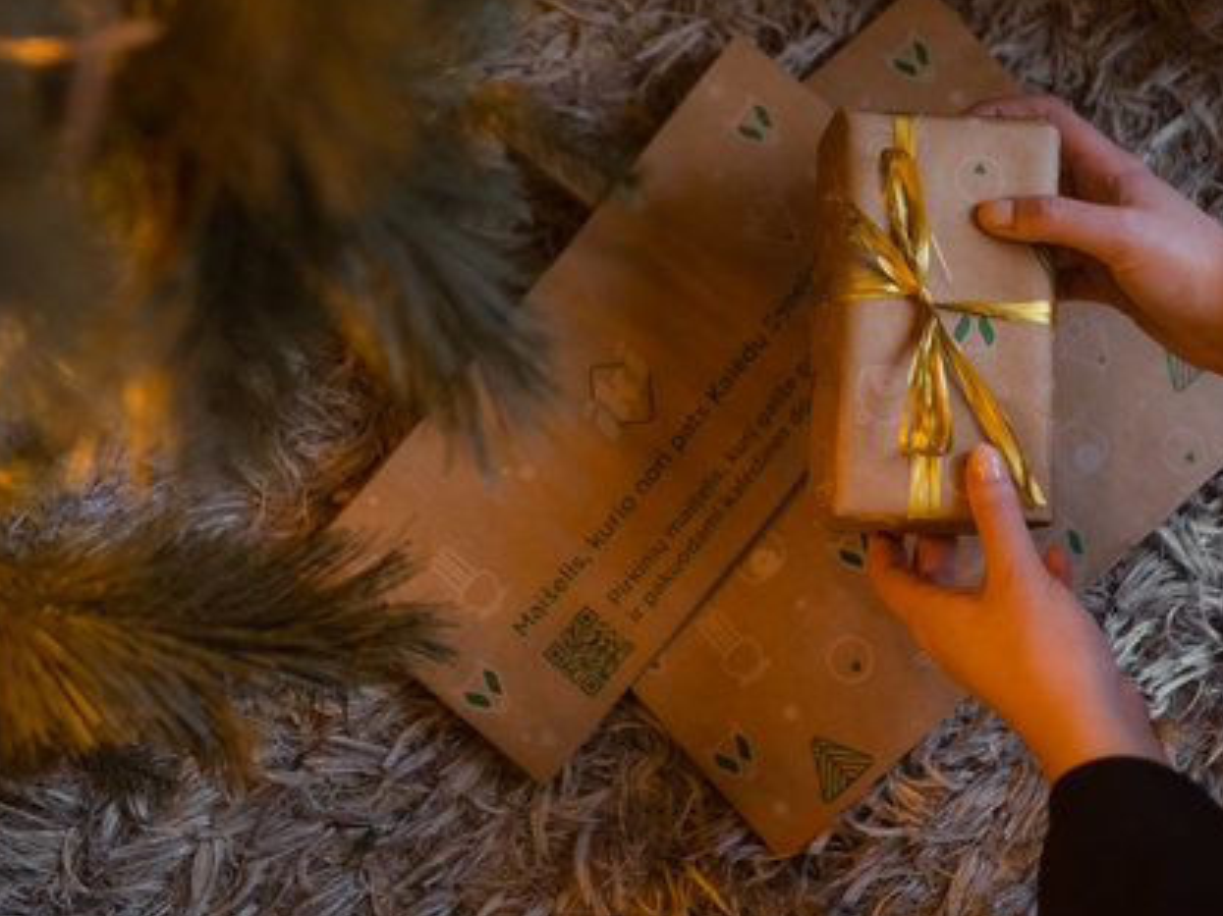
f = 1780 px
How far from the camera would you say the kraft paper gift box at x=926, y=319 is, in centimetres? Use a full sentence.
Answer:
The distance from the camera to the kraft paper gift box at x=926, y=319 is 74.3 cm.
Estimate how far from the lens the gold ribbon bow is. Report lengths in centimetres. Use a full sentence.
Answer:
The gold ribbon bow lies at roughly 74.2 cm from the camera.
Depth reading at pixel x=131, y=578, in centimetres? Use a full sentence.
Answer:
Relative to the camera, pixel x=131, y=578 sits at a depth of 59.1 cm.
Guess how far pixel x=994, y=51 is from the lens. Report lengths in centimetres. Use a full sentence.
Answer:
The distance between the camera and pixel x=994, y=51 comes out to 90.0 cm.
